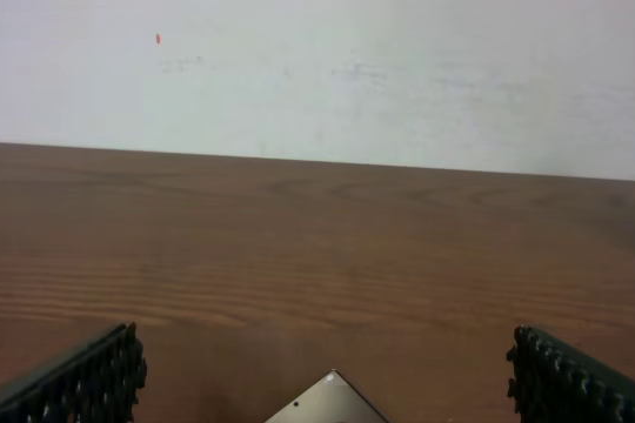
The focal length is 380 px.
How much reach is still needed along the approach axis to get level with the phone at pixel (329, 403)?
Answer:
About 10.2 centimetres.
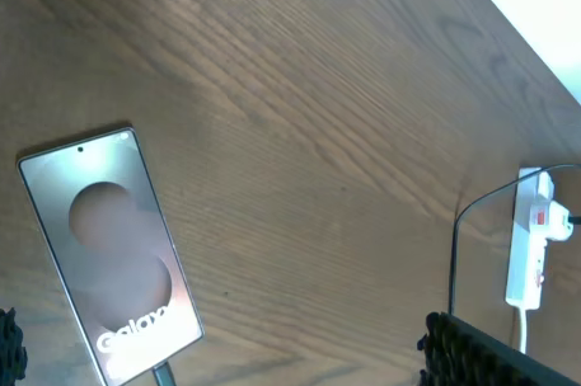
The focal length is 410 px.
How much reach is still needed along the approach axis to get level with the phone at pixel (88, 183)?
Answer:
About 17.1 centimetres.
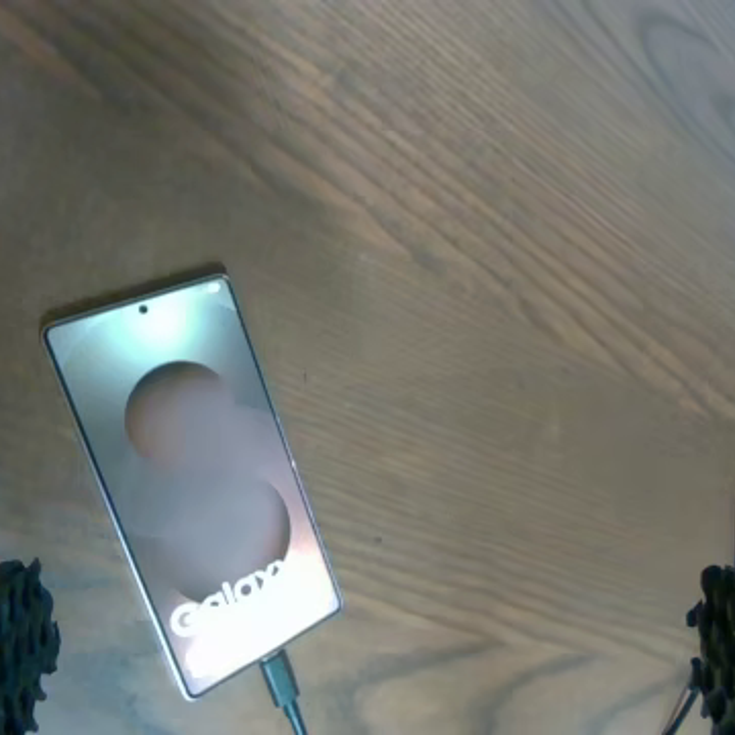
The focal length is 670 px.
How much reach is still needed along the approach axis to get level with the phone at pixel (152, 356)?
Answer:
About 17.1 centimetres.
